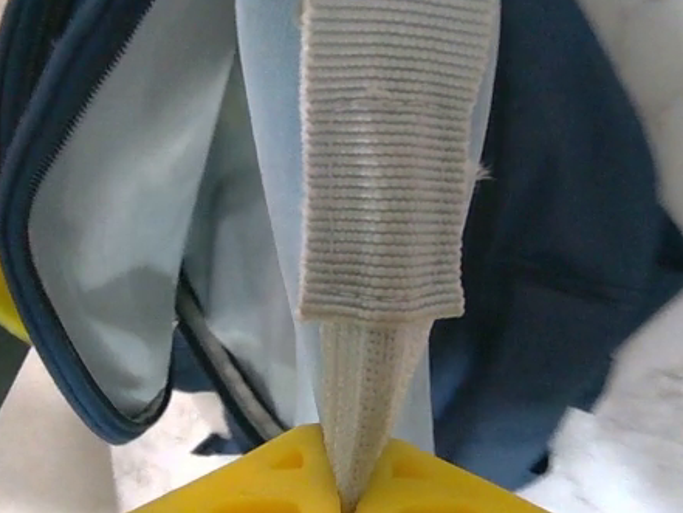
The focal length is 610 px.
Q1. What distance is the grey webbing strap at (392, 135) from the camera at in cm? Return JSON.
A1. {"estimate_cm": 6.9}

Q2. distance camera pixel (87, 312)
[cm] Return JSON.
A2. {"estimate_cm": 22.2}

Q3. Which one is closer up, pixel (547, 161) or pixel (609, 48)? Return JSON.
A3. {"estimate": "pixel (547, 161)"}

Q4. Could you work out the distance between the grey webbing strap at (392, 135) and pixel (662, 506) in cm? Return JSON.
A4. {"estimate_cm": 22.9}

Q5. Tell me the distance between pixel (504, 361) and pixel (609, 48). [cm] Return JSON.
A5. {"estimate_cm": 13.3}

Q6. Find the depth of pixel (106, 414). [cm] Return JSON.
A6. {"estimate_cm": 23.5}

